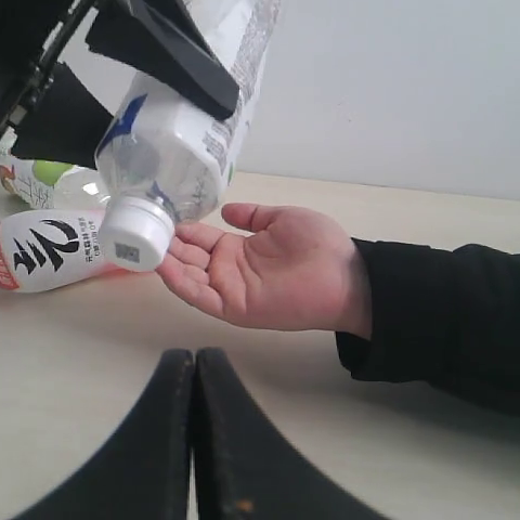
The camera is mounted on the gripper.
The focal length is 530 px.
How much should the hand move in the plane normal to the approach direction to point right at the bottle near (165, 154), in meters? Go 0.011 m left and 0.030 m up.
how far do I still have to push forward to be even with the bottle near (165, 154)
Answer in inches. Roughly 4.6 in ahead of the tips.
